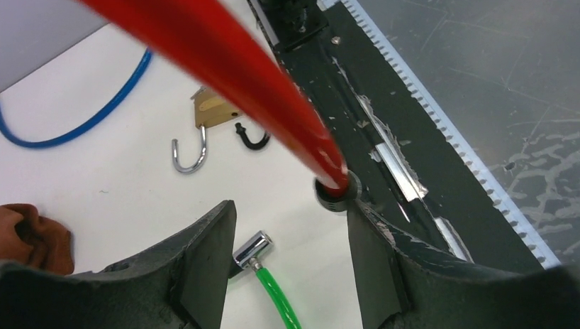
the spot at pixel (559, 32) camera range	31 cm.
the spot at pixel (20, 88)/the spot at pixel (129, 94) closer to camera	The spot at pixel (129, 94).
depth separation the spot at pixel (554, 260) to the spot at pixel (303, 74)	16 cm.
